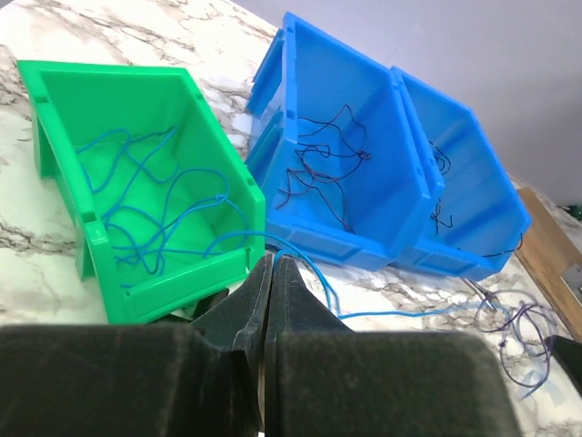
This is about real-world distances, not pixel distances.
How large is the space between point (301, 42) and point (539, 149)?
2.006ft

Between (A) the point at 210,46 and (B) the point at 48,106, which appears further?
(A) the point at 210,46

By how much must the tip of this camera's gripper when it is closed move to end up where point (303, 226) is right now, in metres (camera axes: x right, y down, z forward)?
(0.015, -0.016, 0.158)

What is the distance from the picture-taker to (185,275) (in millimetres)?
240

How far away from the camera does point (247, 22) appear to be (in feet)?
1.815

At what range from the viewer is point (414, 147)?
0.359m

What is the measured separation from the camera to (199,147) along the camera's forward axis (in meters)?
0.296

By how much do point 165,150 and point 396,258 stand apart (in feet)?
0.805

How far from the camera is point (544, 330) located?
514mm

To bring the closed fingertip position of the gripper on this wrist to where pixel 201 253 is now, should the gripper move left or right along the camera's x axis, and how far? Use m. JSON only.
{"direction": "left", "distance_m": 0.067}

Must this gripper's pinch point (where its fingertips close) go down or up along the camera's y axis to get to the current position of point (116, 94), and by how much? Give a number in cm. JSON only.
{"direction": "up", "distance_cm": 11.9}

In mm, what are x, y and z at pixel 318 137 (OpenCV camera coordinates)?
(33, -113, 468)

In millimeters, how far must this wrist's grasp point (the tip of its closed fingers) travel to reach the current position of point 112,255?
107

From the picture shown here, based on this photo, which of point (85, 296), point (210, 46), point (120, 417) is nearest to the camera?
point (120, 417)

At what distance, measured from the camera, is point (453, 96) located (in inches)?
26.24

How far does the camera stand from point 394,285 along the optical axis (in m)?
0.407

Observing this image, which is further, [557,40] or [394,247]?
[557,40]

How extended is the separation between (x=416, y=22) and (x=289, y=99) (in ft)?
1.358

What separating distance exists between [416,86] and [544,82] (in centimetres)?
33.9

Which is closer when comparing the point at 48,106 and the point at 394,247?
the point at 48,106

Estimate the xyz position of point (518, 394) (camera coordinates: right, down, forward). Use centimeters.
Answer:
(26.7, 20.3, 41.7)

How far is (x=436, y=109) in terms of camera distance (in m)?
0.496

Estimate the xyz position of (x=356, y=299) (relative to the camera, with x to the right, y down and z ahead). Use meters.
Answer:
(0.066, 0.080, 0.368)

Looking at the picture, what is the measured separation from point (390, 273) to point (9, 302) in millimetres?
350

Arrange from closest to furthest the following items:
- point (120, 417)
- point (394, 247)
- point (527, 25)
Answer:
point (120, 417), point (394, 247), point (527, 25)

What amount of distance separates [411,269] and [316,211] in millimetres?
142

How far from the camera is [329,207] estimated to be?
41.1 centimetres
